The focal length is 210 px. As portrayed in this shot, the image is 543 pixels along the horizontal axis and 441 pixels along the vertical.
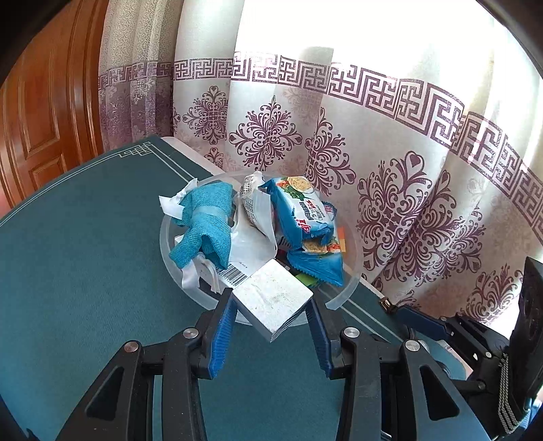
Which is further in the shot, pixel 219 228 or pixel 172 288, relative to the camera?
pixel 172 288

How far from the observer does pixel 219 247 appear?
0.468ft

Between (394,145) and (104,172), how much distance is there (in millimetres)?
469

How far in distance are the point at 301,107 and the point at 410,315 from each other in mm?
335

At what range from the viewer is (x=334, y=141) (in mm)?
239

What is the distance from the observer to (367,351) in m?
0.06

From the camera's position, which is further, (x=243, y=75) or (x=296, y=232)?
(x=243, y=75)

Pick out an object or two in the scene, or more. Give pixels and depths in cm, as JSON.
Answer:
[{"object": "waffle-textured teal cloth", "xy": [203, 221], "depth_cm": 15.2}, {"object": "round translucent plastic bowl", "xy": [343, 291], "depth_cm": 17.8}, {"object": "small white box", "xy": [274, 299], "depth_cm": 9.9}]

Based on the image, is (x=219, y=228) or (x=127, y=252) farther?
(x=127, y=252)

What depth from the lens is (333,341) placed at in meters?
0.07

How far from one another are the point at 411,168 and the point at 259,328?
18.2 centimetres

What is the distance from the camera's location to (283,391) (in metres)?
0.14

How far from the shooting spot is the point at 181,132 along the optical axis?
41.4 cm

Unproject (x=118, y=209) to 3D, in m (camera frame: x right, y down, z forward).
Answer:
(-0.225, -0.042, 0.241)

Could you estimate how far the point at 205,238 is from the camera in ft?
0.46

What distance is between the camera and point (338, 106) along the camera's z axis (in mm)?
209

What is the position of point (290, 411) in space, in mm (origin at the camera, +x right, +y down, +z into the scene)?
(14, 142, 127)

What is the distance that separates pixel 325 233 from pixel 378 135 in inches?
5.19
